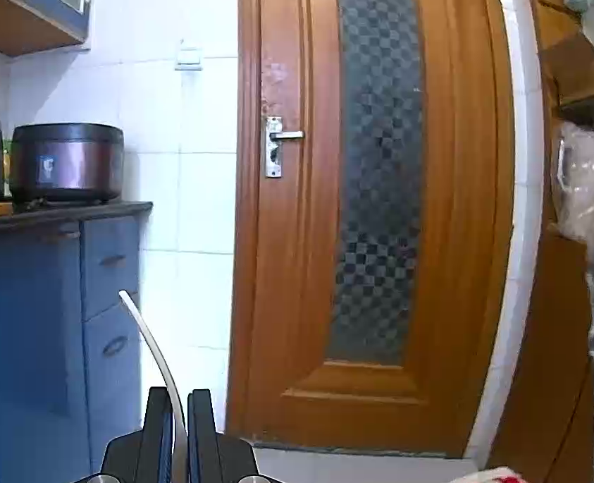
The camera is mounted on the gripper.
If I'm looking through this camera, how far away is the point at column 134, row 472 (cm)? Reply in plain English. The z-distance from the camera to the point at column 134, row 472 is 7.5 cm.
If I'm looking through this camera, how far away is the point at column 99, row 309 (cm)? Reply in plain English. The z-distance from the camera to the point at column 99, row 309 is 96.5 cm.
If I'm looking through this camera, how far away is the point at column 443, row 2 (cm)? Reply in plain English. The z-distance from the camera to the point at column 443, row 2 is 121.1 cm.
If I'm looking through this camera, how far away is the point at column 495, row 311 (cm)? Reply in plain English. The z-distance from the camera to the point at column 495, row 311 is 130.2 cm.
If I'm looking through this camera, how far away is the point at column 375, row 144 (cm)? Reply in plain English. The z-distance from the camera to the point at column 375, row 144 is 126.5 cm.
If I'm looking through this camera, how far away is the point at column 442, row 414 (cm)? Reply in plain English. The z-distance from the camera to the point at column 442, row 414 is 133.8 cm.
